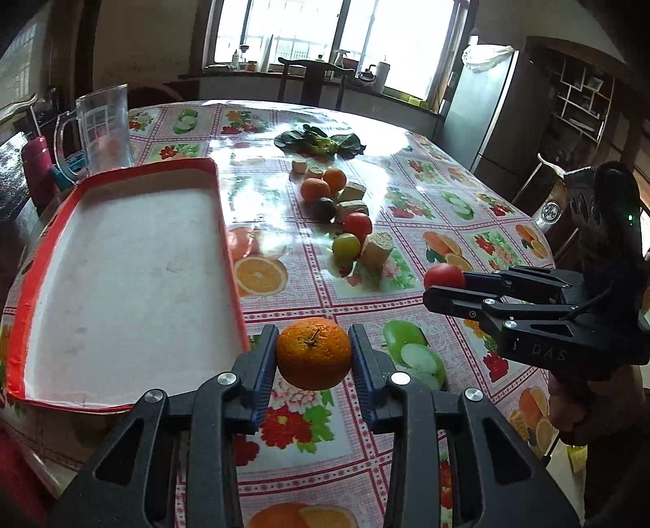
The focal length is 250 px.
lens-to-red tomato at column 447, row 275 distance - 15.7 centimeters
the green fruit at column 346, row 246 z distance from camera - 23.7 centimeters
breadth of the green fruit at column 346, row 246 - 2.7 centimeters
